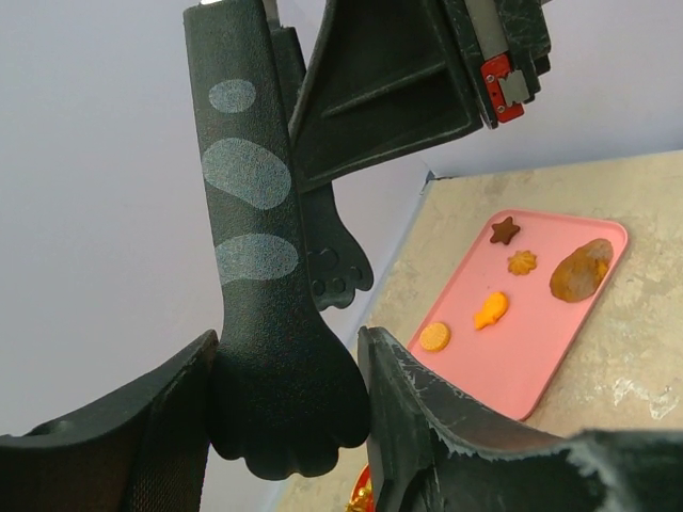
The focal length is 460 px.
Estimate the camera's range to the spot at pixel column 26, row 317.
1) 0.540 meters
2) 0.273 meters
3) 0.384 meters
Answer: 1
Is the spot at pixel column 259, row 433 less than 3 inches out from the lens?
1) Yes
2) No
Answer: 2
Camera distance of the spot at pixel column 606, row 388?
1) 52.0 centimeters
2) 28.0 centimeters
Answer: 1
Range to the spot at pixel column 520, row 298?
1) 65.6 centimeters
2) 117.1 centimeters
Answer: 1
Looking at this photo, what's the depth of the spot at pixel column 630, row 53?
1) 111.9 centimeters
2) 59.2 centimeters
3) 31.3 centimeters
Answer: 2
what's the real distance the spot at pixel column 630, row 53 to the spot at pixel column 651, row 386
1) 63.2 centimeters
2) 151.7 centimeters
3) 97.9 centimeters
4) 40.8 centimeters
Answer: 4
